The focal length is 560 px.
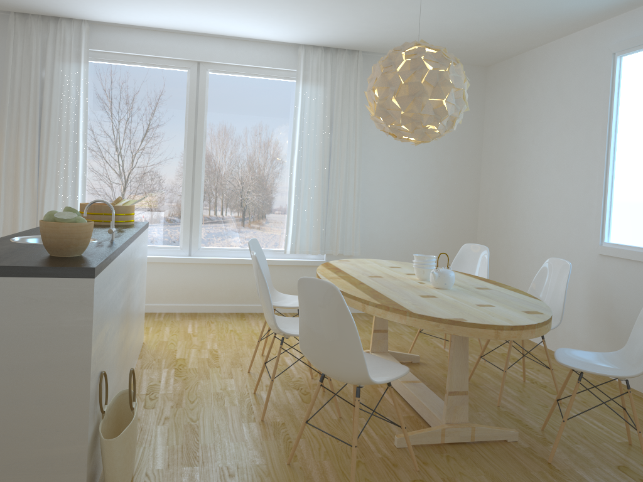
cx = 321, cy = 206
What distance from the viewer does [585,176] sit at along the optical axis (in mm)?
4458

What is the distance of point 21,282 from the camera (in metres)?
1.96

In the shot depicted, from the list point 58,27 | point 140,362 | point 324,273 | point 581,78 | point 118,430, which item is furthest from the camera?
point 58,27

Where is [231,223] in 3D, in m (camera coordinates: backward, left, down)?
(-5.61, 0.91, 0.17)

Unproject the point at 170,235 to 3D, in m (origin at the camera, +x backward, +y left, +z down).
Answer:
(-5.48, 1.49, 0.29)

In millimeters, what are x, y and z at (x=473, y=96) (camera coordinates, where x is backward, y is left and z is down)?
(-6036, -1654, -1191)

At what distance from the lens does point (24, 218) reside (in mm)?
5007

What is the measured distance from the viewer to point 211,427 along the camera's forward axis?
9.57 feet

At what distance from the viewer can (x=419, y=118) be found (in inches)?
127

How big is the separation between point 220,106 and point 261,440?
3568 mm

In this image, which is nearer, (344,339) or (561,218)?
(344,339)

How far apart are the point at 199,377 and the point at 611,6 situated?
12.7 ft

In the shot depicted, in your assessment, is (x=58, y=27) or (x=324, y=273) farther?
(x=58, y=27)

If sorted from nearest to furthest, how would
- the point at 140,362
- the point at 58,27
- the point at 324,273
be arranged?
1. the point at 324,273
2. the point at 140,362
3. the point at 58,27

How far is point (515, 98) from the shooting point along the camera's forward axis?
18.1 ft

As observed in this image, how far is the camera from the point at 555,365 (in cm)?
434

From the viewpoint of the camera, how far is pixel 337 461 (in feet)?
8.59

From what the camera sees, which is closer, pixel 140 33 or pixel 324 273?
pixel 324 273

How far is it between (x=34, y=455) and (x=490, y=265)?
15.6 ft

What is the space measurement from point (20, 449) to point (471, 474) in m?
1.89

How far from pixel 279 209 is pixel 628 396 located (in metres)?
3.42

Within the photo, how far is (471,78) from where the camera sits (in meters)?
6.02

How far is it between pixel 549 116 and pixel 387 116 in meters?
2.33
